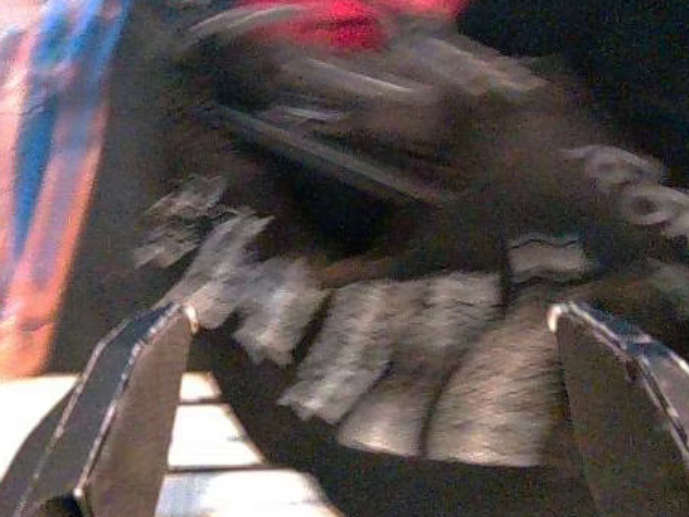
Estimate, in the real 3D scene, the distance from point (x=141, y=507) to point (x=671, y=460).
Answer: 6.9 cm
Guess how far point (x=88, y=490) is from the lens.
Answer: 6.9 cm
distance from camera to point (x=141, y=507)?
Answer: 8.2 cm
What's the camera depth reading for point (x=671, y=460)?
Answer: 7.7 cm
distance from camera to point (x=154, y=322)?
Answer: 9.6 cm
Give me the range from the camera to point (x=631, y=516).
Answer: 8.6 cm
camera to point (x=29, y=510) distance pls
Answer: 6.4 cm
